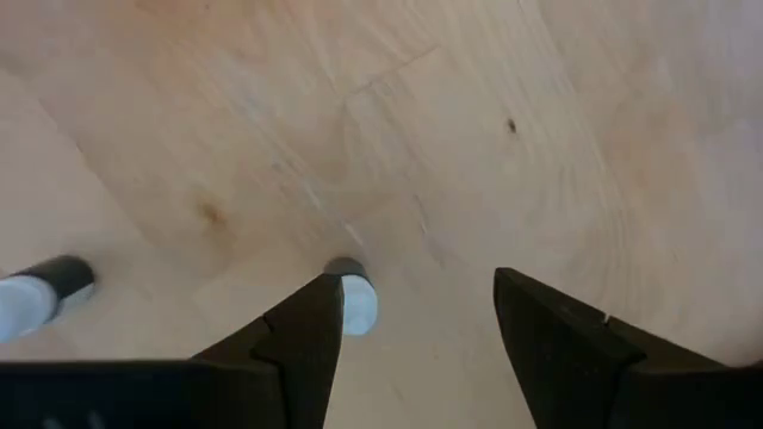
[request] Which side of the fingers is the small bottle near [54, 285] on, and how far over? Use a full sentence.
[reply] The left/right gap between the gripper fingers and the small bottle near [54, 285] measures 122 millimetres left.
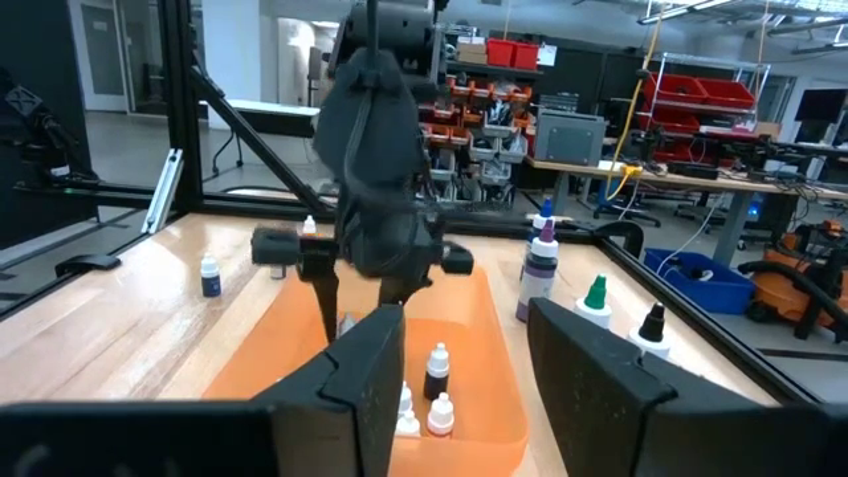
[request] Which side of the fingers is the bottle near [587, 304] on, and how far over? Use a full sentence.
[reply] The left/right gap between the gripper fingers and the bottle near [587, 304] measures 113 millimetres right.
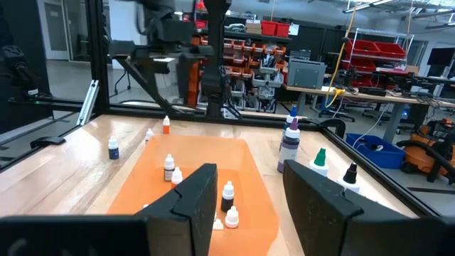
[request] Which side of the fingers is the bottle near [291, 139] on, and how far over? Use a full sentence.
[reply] The left/right gap between the gripper fingers and the bottle near [291, 139] measures 117 millimetres right.
